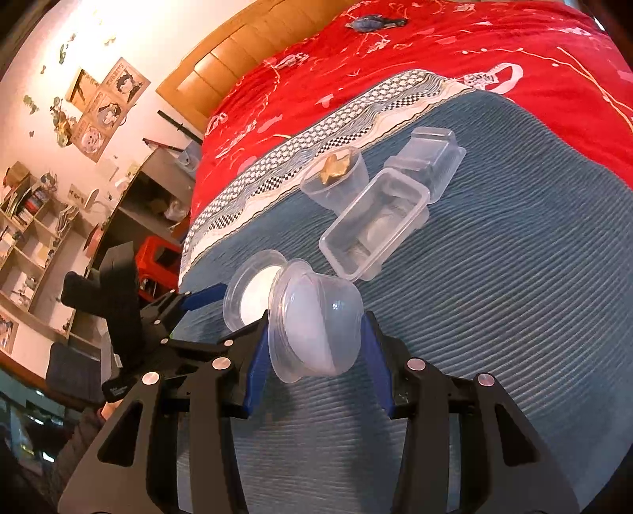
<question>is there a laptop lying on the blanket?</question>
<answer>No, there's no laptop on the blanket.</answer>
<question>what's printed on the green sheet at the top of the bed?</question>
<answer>The sheet is red, with white and yellowish designs.</answer>
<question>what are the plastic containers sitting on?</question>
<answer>They're on a ribbed blue blanket spread over a bed.</answer>
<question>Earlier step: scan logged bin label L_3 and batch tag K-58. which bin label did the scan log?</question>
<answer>L_3</answer>
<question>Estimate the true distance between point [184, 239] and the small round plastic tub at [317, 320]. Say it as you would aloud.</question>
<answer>one hundred eighty-one centimetres</answer>
